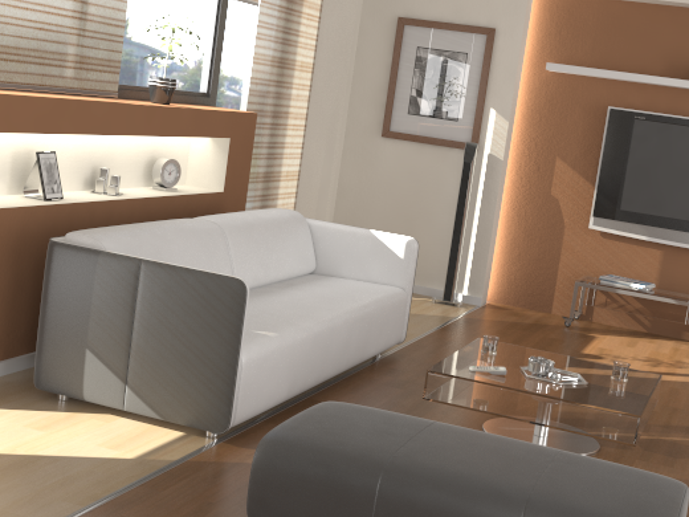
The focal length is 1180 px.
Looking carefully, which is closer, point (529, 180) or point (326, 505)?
point (326, 505)

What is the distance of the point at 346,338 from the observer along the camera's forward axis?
221 inches

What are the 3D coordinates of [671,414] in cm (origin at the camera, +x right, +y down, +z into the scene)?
(169, 80, 603)

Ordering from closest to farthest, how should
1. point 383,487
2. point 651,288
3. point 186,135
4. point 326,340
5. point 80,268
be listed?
point 383,487 → point 80,268 → point 326,340 → point 186,135 → point 651,288

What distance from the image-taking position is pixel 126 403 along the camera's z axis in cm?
466

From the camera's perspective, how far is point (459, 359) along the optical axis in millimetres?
5233

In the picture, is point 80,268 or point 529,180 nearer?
point 80,268

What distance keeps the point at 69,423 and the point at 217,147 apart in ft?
8.53

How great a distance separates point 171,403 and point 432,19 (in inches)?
186

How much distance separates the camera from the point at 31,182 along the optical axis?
5.40 metres

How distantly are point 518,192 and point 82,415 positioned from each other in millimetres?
4690

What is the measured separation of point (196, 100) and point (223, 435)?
9.34ft

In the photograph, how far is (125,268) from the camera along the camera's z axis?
4610 millimetres

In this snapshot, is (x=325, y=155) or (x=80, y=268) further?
(x=325, y=155)

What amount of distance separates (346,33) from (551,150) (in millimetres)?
1716

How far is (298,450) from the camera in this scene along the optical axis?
3606 mm

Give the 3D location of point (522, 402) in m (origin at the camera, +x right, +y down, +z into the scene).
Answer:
(0.78, 0.63, 5.12)

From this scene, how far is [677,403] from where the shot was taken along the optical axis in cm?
629

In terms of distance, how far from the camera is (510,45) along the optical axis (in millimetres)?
8303

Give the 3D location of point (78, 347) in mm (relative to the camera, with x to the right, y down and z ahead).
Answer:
(-1053, 354, 4711)

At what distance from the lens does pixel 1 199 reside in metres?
5.19

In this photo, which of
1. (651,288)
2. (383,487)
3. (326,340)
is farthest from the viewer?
(651,288)

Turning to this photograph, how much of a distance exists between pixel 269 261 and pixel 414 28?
3.12 meters
